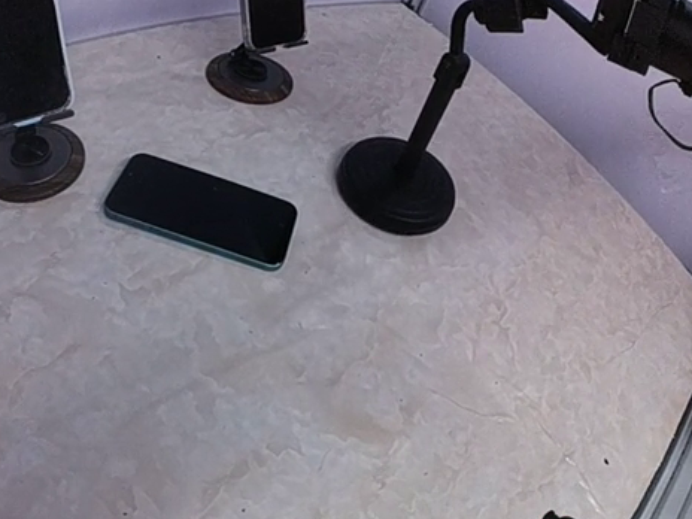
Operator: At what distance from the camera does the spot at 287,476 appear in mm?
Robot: About 304 millimetres.
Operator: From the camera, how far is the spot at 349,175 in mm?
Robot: Depth: 477 millimetres.
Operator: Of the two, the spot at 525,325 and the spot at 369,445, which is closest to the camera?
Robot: The spot at 369,445 is nearer the lens.
